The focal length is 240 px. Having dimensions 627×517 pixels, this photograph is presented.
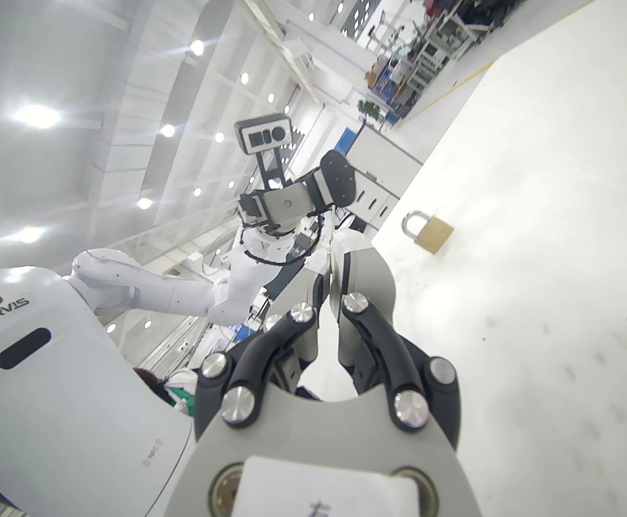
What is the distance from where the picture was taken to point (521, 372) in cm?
14.2

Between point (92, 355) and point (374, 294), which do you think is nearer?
point (374, 294)

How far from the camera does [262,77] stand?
17.497 feet

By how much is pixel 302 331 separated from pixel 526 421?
5.89 inches

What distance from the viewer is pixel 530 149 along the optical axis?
0.797 feet

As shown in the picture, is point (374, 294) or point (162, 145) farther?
point (162, 145)

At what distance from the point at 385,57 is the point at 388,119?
134.5cm

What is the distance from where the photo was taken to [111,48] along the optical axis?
8.798 feet

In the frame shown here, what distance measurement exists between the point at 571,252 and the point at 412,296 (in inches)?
6.96

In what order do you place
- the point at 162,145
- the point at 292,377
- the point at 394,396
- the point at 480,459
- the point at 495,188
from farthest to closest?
the point at 162,145, the point at 495,188, the point at 480,459, the point at 292,377, the point at 394,396

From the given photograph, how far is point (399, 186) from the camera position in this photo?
2246mm

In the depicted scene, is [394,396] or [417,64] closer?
[394,396]

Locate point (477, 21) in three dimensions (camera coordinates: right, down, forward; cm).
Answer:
(253.4, -351.7, 342.6)

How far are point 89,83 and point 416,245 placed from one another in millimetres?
4282

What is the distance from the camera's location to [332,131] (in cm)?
615.2

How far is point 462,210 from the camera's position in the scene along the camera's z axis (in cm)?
30.9

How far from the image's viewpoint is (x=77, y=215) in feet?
11.076

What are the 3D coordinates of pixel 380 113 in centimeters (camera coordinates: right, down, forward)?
(152.8, -314.2, 558.4)

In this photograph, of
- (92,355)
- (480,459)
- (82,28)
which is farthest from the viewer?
(82,28)

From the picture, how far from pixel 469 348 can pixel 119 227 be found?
544.3 cm

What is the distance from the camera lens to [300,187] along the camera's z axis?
0.297 meters

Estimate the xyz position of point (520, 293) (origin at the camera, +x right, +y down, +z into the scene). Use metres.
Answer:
(0.155, 0.037, 0.173)

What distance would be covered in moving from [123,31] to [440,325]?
4.480 m
